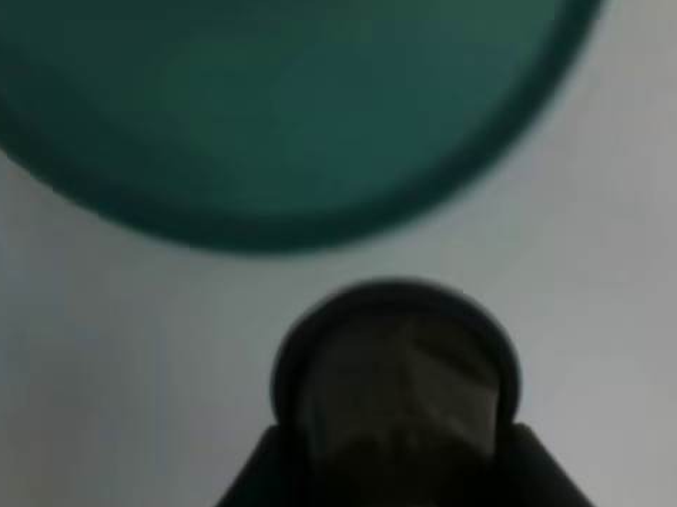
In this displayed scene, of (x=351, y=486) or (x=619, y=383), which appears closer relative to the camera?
(x=351, y=486)

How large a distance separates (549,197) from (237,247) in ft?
0.363

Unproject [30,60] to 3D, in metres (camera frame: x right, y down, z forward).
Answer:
(-0.104, -0.065, 0.303)

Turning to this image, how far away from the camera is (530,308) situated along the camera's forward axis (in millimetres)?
305

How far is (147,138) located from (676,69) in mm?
181

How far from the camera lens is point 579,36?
0.292m

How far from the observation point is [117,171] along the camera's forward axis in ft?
1.012

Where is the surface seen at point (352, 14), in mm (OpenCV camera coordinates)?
(5, -81, 296)

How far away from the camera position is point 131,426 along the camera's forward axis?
32.2 centimetres

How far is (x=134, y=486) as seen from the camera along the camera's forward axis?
325 mm

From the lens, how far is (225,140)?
305 mm

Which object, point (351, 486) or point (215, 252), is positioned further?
point (215, 252)

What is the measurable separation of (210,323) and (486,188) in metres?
0.109

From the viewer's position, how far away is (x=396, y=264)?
1.009ft

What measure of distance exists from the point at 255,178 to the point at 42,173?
7.3 cm

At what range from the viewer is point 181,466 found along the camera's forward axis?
1.060 feet

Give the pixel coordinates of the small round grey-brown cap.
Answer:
(396, 415)
